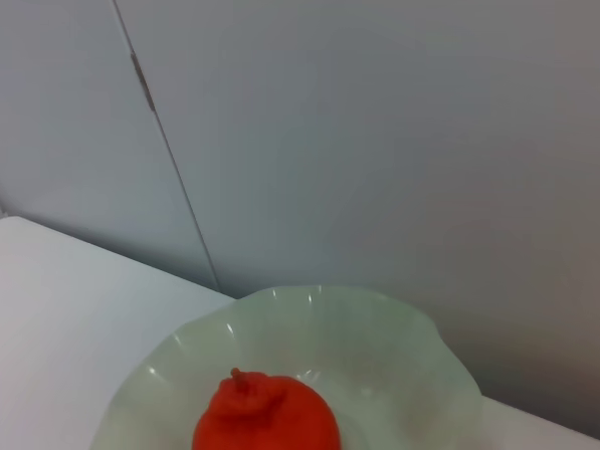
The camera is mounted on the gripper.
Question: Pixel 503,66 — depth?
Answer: 28.5 cm

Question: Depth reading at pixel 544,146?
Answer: 29.4 cm

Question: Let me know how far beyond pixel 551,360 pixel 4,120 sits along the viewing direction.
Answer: 29.5 cm

